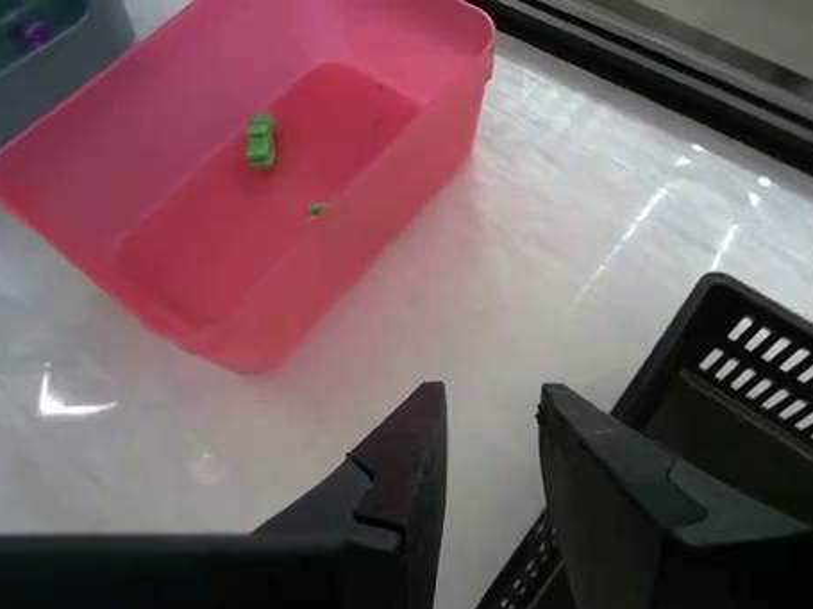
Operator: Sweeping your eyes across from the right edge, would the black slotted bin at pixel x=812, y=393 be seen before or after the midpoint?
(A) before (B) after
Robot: A
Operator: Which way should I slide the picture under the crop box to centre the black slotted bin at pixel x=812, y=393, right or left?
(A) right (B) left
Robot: B
